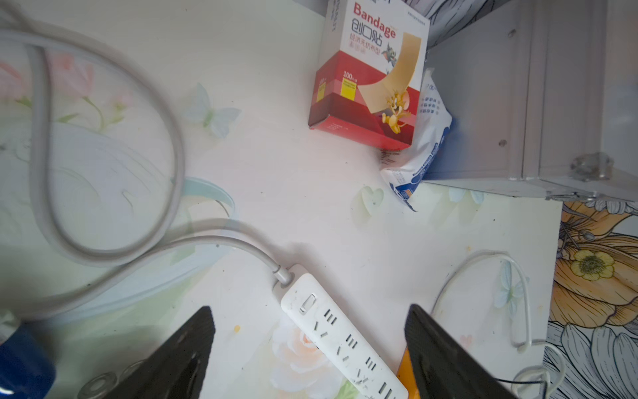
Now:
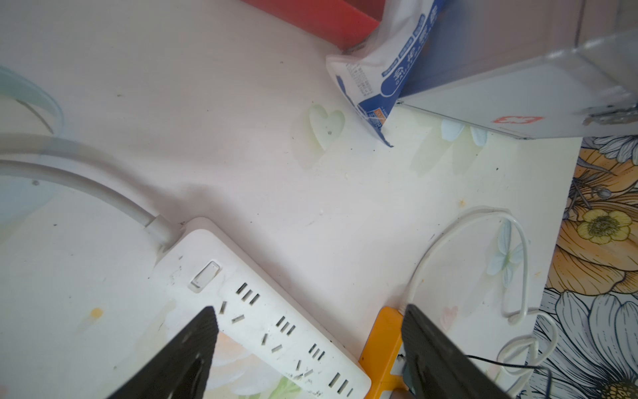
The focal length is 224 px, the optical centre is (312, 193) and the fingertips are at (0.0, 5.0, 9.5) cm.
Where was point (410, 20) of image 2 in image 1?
[429, 145]
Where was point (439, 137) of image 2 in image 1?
[448, 200]
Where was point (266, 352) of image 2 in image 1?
[339, 361]
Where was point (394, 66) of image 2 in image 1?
[420, 170]
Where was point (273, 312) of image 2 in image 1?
[345, 331]
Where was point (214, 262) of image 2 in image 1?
[313, 295]
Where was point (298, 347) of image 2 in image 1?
[358, 358]
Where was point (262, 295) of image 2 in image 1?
[338, 318]
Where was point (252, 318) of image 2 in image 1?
[332, 334]
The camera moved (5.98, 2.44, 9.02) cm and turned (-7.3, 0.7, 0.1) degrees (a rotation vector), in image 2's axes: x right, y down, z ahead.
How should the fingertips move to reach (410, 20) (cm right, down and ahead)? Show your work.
Match in image 1: (429, 145)
Lens distortion: small
With the camera's turn undone = (429, 145) rotated by (7.3, -0.7, -0.1) degrees = (430, 114)
Parallax in y = 114 − 20 = 94 px
Pixels from centre = 114 − 193 = -79 px
Depth = (focal length × move down − pixels from centre × move ahead) ÷ parallax = (224 × 2.44 − (-79) × 9.02) ÷ 94 = (546.56 − (-712.58)) ÷ 94 = 1259.14 ÷ 94 = 13.4 cm
Right of the camera ≈ 5.9 cm
Down from the camera ≈ -9.7 cm
From the fingertips = (right, down, depth) − fingertips = (5.9, -9.7, 13.4) − (0.0, 5.0, 9.5) = (5.9, -14.7, 3.9) cm
Between the fingers? no
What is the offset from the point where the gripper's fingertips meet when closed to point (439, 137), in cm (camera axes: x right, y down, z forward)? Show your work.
Match in image 1: (448, 200)
Lens distortion: small, but non-square pixels can throw off triangulation
Estimated depth ≈ 24.7 cm
Right of the camera ≈ 14.1 cm
Down from the camera ≈ -5.7 cm
From the fingertips = (right, down, depth) − fingertips = (14.1, -5.7, 24.7) − (0.0, 5.0, 9.5) = (14.1, -10.7, 15.2) cm
Between the fingers? no
